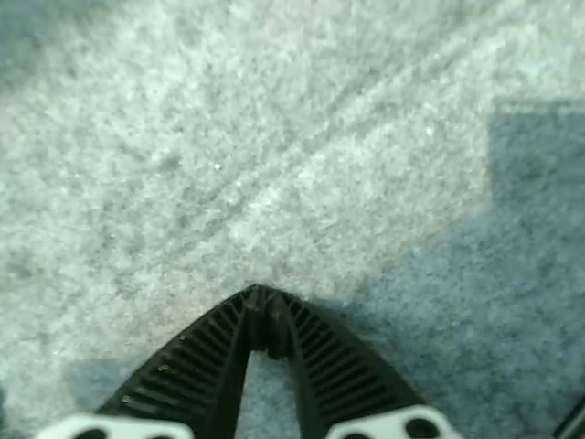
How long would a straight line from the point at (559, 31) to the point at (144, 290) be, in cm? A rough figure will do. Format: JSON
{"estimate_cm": 15}

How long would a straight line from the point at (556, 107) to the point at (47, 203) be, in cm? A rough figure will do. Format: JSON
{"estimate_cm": 16}

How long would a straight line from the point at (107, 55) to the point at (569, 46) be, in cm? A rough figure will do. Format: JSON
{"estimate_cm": 13}

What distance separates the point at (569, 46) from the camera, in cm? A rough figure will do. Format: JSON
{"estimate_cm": 11}

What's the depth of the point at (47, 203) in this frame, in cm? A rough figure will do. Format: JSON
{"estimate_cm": 15}

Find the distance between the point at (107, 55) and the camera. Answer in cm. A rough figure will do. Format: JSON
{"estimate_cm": 13}

